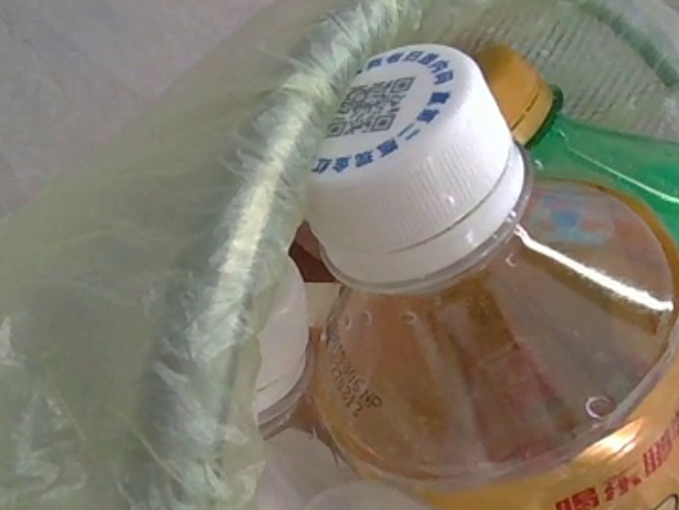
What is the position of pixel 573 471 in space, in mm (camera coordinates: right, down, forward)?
(40, 37, 126)

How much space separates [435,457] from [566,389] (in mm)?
27

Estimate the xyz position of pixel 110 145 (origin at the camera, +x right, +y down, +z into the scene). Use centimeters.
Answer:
(-12.2, -5.9, 40.0)

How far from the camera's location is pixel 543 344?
127 mm

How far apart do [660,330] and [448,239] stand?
4.3 cm

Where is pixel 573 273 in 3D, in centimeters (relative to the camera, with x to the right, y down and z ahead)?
(4.0, 0.3, 12.8)

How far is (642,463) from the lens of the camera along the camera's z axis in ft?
0.42

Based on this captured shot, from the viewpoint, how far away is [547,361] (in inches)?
5.01

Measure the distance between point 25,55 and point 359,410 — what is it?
31.1cm

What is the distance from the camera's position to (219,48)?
470mm

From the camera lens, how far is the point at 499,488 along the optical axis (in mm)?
129

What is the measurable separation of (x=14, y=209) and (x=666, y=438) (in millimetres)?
313

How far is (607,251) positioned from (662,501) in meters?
0.05

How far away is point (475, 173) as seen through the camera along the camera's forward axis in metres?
0.11

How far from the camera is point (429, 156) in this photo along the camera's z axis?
110 millimetres

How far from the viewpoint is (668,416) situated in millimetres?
130

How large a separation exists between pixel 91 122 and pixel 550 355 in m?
0.33

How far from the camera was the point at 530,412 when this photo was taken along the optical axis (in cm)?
12.8
